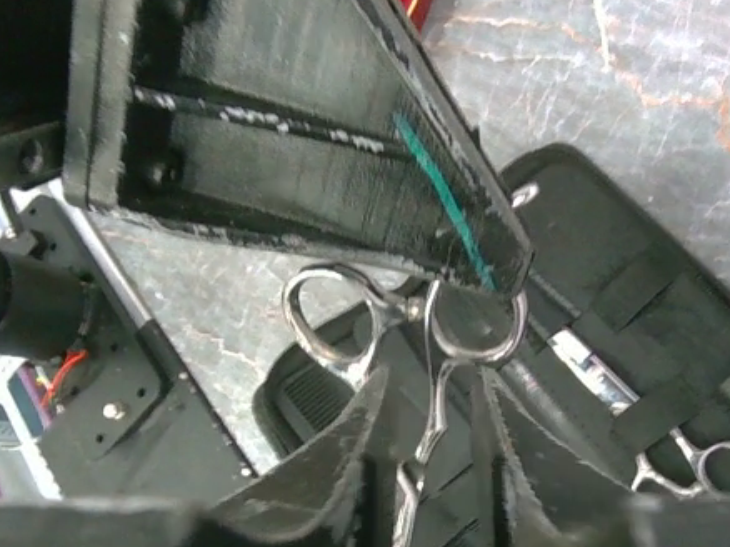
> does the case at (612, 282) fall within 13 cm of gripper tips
No
